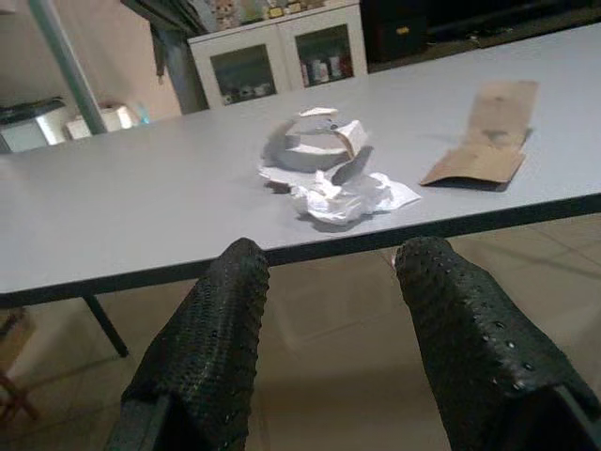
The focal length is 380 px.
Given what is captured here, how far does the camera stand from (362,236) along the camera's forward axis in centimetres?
25.9

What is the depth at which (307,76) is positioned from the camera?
139.4 cm

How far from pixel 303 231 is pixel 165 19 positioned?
1413mm

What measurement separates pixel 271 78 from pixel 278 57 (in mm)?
72

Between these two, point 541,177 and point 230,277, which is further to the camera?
point 541,177

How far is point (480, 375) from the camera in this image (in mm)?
62

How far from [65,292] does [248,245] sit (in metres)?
0.252

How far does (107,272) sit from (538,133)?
1.241 ft

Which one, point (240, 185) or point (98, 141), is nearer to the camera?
point (240, 185)

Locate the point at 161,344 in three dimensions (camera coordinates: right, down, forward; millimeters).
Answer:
(-23, 20, 63)

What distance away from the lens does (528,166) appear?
292 millimetres

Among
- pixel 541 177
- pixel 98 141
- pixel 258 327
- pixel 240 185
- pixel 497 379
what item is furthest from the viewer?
pixel 98 141

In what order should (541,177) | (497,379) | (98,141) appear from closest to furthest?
(497,379) → (541,177) → (98,141)

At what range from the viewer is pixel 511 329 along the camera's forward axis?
0.205 ft

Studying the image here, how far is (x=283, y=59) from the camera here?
51.98 inches

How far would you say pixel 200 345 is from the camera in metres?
0.062

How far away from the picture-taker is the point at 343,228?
0.871 feet

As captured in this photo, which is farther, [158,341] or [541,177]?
[541,177]

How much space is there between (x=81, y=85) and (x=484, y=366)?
167.2 cm

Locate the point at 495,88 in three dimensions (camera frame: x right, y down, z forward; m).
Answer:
(0.171, -0.122, 0.337)

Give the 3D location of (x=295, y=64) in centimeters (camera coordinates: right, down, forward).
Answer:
(-2.7, -56.5, 133.5)

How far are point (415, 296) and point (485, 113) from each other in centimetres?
31.0

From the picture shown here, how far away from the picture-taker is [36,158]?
0.733 meters
